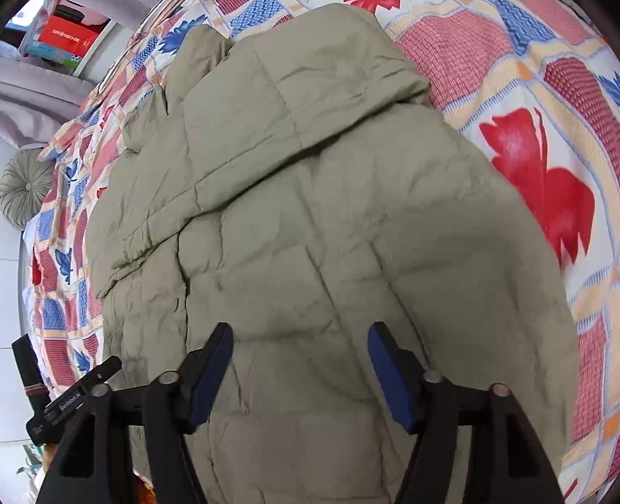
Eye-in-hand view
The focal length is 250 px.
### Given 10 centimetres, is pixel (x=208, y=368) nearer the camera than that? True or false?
true

